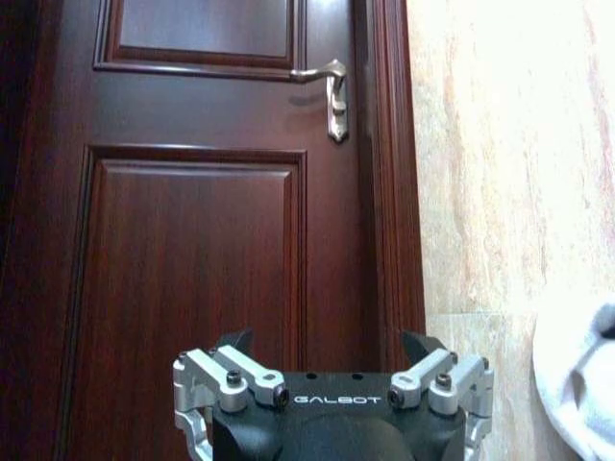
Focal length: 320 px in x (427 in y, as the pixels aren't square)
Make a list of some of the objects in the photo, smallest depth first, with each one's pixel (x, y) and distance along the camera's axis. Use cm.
white fabric item: [574, 363], 55.8 cm
brown wooden door: [189, 176], 63.6 cm

